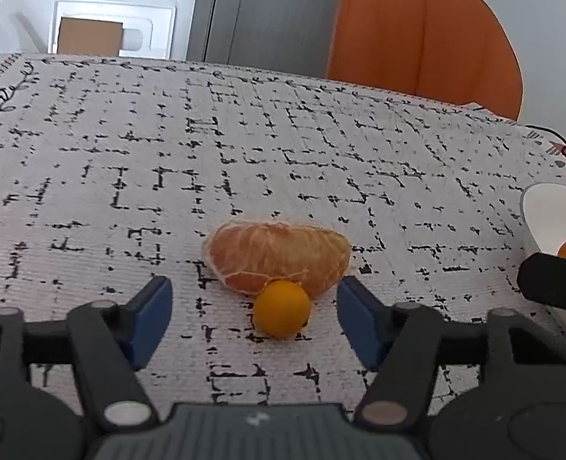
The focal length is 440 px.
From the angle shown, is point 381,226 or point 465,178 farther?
point 465,178

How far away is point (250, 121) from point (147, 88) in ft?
0.326

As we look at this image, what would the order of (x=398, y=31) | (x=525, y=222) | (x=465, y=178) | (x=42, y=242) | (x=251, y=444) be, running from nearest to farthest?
1. (x=251, y=444)
2. (x=42, y=242)
3. (x=525, y=222)
4. (x=465, y=178)
5. (x=398, y=31)

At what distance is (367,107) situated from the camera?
1.461ft

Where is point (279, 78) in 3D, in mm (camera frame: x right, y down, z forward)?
(-3, -160, 449)

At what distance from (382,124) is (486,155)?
119 mm

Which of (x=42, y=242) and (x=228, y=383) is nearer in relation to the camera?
(x=228, y=383)

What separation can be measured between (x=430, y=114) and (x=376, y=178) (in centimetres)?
21.6

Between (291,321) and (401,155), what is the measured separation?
0.757 ft

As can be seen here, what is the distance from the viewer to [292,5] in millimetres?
1513

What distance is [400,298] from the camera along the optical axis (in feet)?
0.757

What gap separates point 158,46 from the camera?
1488 mm

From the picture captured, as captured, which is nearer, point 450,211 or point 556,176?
point 450,211

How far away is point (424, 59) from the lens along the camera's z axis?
2.554 feet

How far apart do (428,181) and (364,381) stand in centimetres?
20.1

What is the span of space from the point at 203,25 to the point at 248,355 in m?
1.562

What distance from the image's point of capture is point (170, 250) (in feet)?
0.696

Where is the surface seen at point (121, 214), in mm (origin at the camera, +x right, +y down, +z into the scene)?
(-85, -7, 223)

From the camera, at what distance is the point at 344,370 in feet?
0.613

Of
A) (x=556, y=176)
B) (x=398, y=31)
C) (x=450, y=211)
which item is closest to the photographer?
(x=450, y=211)

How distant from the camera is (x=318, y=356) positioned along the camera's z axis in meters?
0.190

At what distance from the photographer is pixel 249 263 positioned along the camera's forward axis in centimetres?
19.5

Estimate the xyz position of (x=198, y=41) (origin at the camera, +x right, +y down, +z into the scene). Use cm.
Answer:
(-31.4, -70.7, 152.6)
